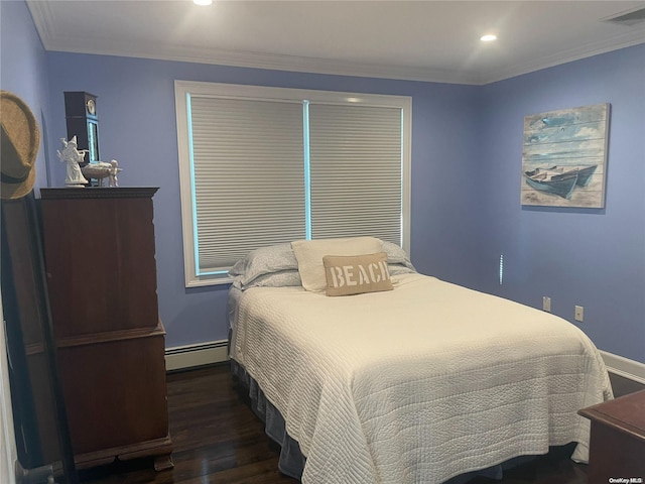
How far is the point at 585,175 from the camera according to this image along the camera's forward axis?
3.49 metres

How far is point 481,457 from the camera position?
2.08 m

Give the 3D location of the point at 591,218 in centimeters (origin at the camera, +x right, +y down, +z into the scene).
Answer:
(200, -18, 351)

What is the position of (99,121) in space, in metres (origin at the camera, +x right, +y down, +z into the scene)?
(-1.52, -0.82, 3.22)

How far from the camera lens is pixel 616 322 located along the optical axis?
340cm

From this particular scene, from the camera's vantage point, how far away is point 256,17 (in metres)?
2.72

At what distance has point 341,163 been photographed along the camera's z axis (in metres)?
3.99

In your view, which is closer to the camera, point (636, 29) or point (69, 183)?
point (69, 183)

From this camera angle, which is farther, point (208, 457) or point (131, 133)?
point (131, 133)

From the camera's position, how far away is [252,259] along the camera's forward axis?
3.37 m

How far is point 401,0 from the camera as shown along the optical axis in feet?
8.19

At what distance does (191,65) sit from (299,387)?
8.11 feet

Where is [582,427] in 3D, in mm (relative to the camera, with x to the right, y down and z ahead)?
(1262, 899, 2295)

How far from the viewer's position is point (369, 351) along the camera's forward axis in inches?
78.9

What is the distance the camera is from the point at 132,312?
88.5 inches

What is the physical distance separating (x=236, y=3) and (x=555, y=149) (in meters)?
2.64

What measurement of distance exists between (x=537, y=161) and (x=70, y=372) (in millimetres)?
3610

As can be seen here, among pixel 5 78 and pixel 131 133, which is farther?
pixel 131 133

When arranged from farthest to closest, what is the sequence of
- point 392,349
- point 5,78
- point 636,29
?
point 636,29 > point 392,349 > point 5,78

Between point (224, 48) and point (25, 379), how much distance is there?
2.66m

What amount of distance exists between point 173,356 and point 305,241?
52.2 inches

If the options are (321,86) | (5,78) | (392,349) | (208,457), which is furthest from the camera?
(321,86)

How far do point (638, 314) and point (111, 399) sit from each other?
335cm
